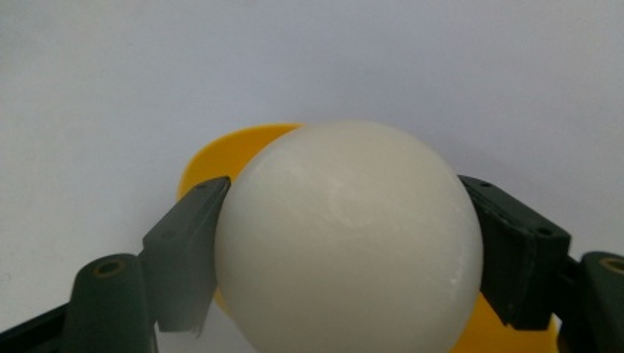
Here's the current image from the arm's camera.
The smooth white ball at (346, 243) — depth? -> 6.8 cm
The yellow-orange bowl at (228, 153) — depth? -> 12.6 cm
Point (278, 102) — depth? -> 19.1 cm
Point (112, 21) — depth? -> 23.2 cm
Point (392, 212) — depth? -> 7.0 cm
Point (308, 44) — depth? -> 20.4 cm
